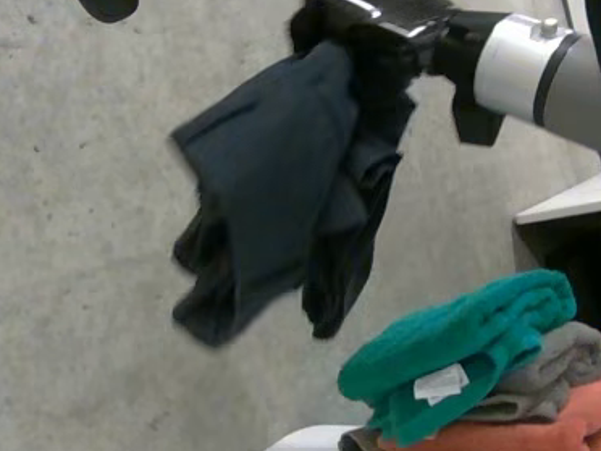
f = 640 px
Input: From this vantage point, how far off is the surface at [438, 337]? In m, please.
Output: Approximately 0.574 m.
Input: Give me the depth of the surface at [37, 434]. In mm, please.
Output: 668 mm from the camera.
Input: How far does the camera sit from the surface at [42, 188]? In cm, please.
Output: 69.7 cm from the camera.
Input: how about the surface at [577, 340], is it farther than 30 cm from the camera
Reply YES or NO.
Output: YES
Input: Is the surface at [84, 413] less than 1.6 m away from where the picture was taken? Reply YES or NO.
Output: YES
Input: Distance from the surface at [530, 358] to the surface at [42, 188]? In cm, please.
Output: About 52.3 cm apart.
